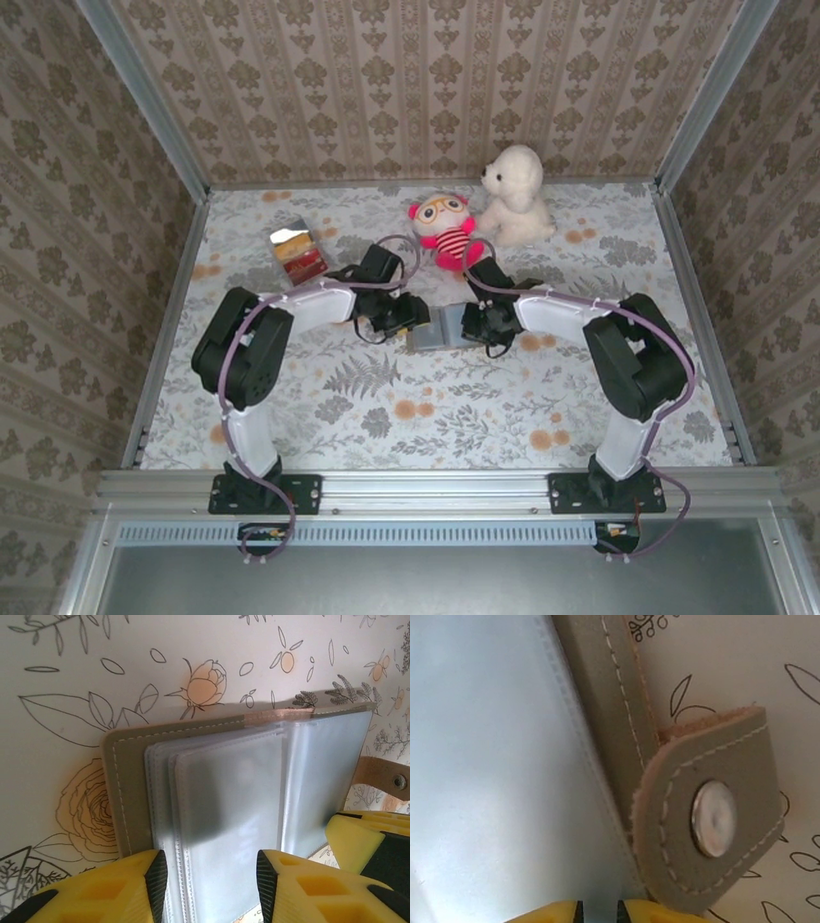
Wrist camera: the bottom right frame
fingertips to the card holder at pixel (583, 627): 0.004 m left; 0.060 m up; 0.010 m forward
